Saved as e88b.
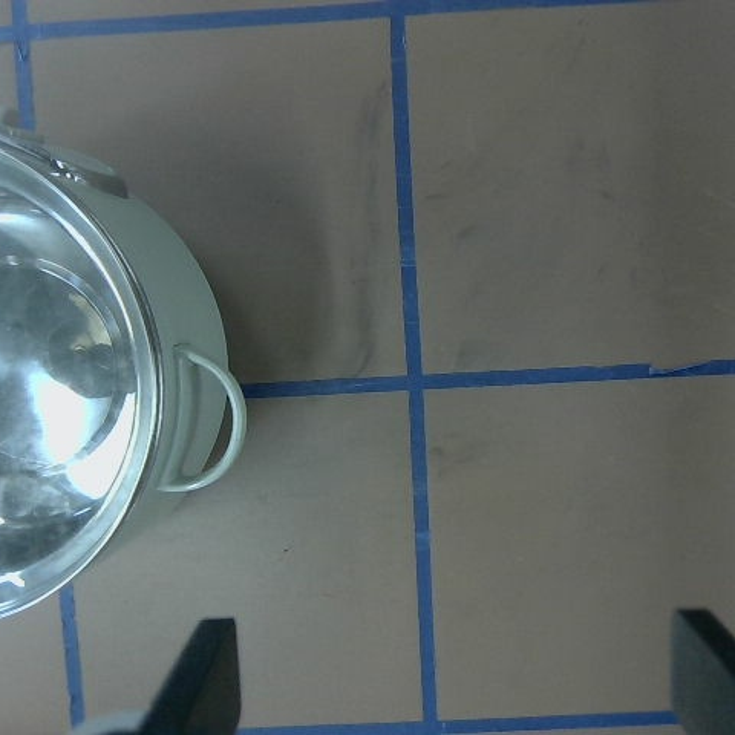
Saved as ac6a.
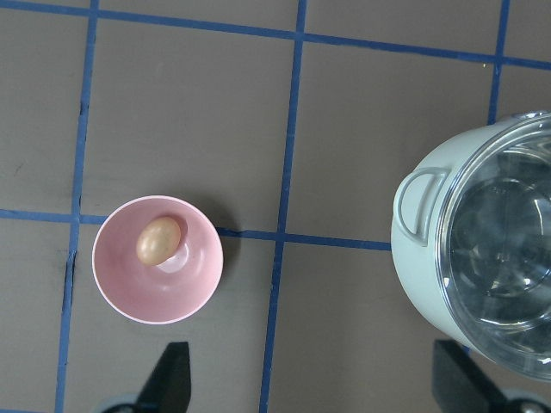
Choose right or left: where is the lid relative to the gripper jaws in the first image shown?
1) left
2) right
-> 1
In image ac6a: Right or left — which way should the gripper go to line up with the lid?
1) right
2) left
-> 1
